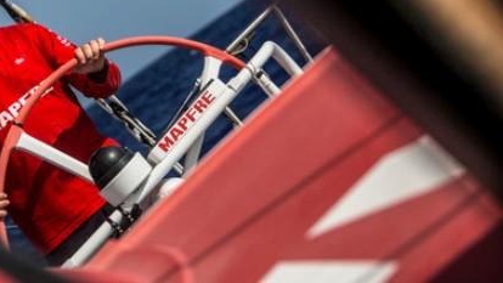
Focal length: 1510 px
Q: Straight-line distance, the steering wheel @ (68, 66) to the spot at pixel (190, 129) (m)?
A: 0.43
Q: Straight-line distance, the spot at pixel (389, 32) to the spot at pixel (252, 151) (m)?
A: 0.93
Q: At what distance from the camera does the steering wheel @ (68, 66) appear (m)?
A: 4.66
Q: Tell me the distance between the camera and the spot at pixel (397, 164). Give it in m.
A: 2.96
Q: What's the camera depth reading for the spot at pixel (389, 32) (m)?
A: 2.23
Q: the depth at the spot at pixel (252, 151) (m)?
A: 3.12
